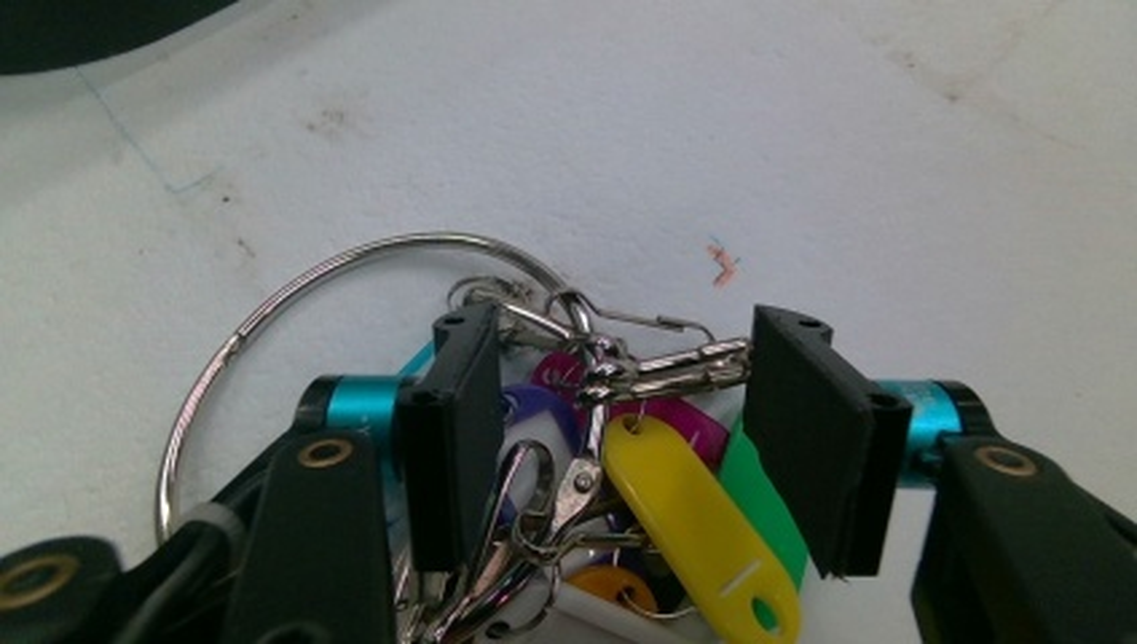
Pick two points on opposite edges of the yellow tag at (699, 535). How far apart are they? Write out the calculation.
Real size ≈ 1.6 cm
Endpoints: (665, 561), (736, 508)
Size in the image = √((736 − 665)² + (561 − 508)²) = 89 px
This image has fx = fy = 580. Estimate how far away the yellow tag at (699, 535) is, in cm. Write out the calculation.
Distance from the camera = focal length × real size / size in the image = 580 × 1.6 / 89 = 10.4 cm
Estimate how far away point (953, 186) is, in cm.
15.5
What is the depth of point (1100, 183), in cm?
15.7
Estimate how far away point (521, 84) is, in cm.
16.1
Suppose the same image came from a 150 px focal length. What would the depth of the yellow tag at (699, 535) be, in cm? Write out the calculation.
Distance from the camera = focal length × real size / size in the image = 150 × 1.6 / 89 = 2.7 cm
